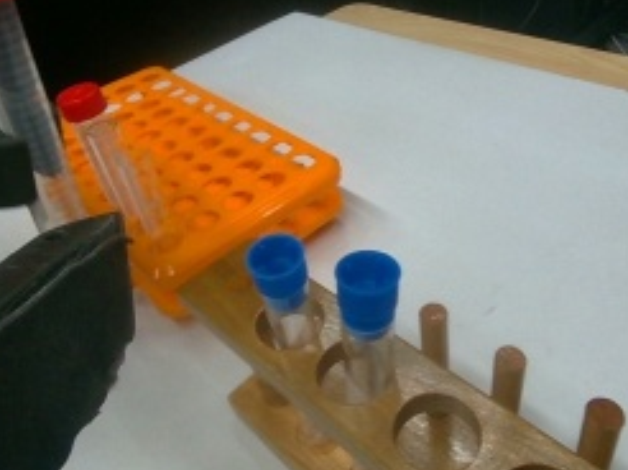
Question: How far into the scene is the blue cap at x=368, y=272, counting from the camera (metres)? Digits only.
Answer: 0.14

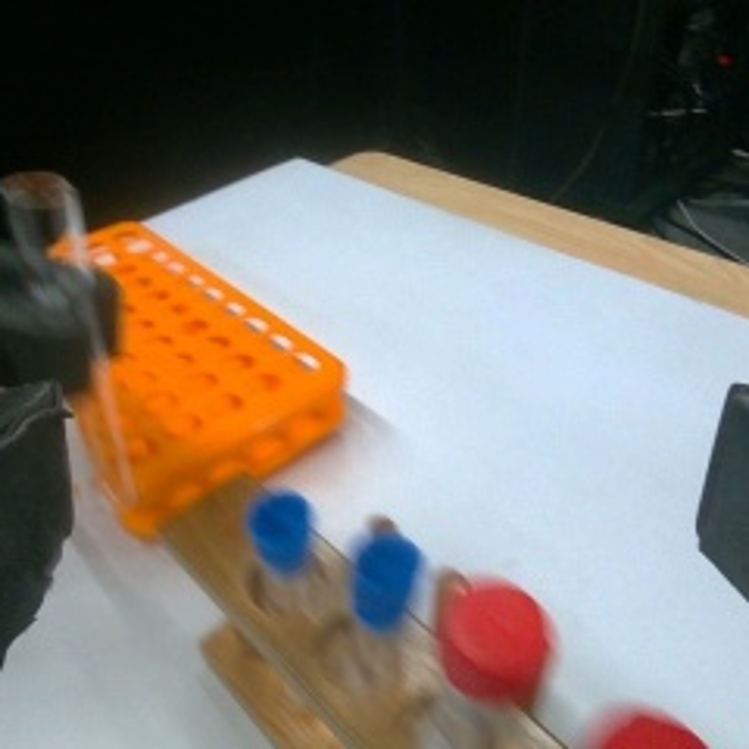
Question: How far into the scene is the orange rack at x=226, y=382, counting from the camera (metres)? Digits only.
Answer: 0.33

